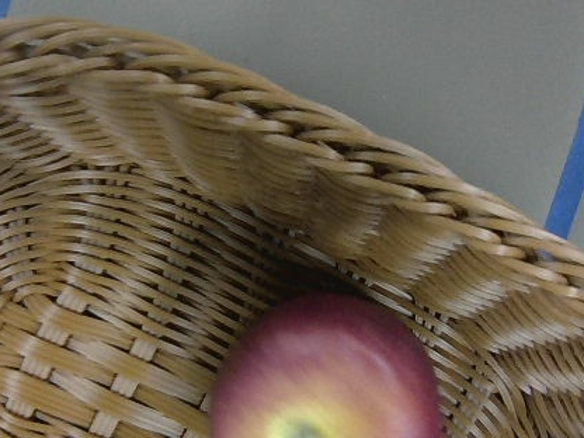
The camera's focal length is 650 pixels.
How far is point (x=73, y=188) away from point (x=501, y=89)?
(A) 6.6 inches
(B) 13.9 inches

A

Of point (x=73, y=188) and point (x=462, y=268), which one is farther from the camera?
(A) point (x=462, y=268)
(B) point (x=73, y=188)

B

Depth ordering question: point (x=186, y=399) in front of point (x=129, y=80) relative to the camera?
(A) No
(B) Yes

A

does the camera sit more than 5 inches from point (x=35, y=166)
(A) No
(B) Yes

B

